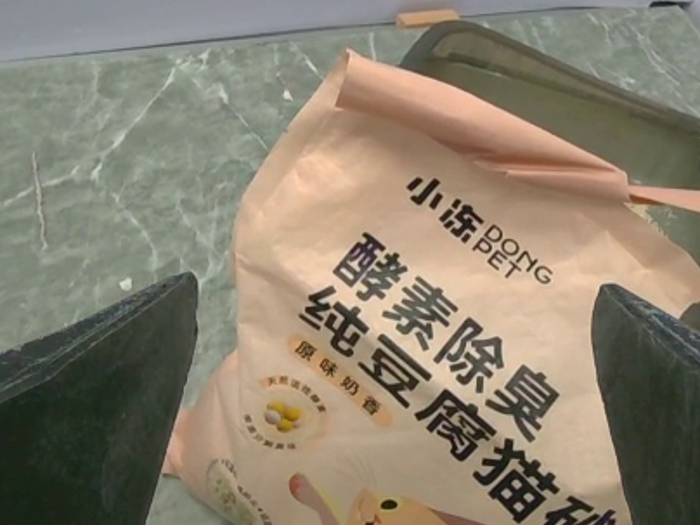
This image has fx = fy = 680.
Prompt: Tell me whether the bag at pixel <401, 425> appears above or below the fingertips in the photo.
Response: below

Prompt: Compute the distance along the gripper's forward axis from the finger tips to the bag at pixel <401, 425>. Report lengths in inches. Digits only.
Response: 1.2

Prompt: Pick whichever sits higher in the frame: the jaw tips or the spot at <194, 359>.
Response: the jaw tips

